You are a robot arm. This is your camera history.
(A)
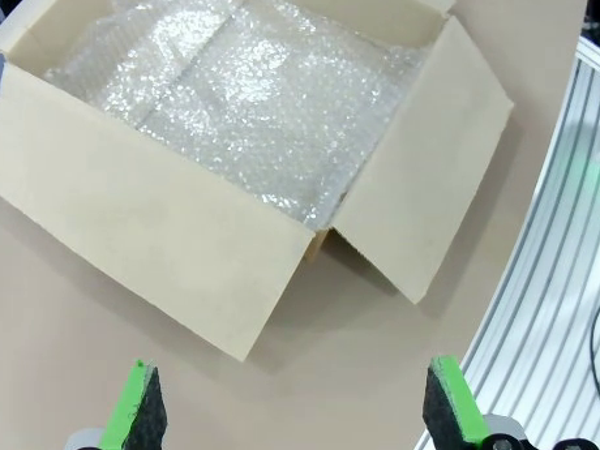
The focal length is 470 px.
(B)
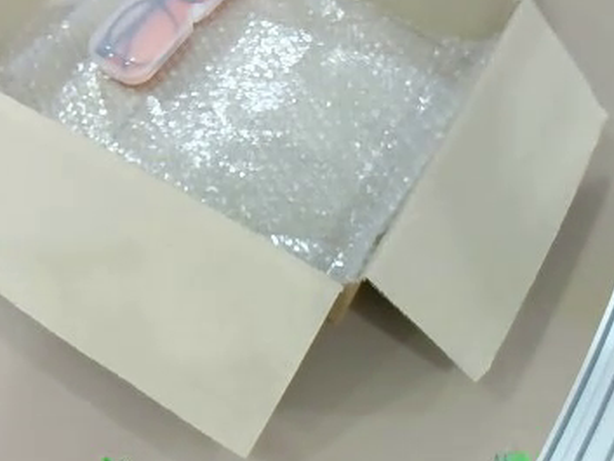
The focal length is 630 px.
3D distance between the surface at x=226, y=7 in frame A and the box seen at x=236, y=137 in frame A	16.3 cm
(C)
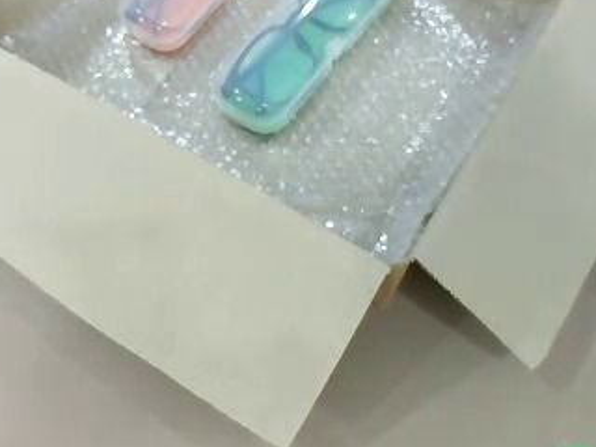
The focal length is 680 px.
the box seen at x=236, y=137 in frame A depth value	45.7 cm
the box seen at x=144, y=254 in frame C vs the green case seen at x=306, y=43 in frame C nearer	the box
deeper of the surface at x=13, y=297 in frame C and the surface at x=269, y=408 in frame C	the surface at x=13, y=297 in frame C
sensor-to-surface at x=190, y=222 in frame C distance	37.0 cm
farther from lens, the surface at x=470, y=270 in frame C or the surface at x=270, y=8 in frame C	the surface at x=270, y=8 in frame C
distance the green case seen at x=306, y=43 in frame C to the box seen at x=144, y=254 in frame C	19.0 cm
